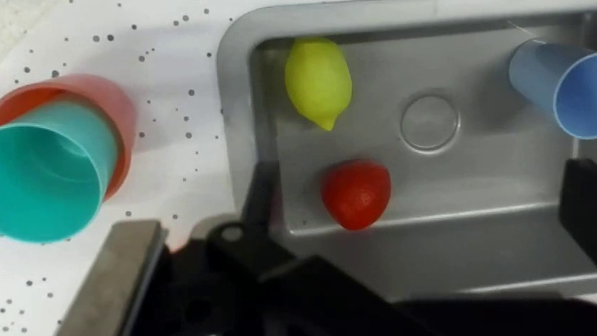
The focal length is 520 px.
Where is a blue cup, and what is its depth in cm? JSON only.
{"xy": [573, 89], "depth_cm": 29.5}
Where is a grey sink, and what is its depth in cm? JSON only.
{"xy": [477, 163], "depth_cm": 35.3}
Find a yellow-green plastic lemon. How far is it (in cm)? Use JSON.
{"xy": [319, 81], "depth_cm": 28.2}
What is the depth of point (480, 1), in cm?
25.6
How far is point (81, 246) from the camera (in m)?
0.271
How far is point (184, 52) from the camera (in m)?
0.253
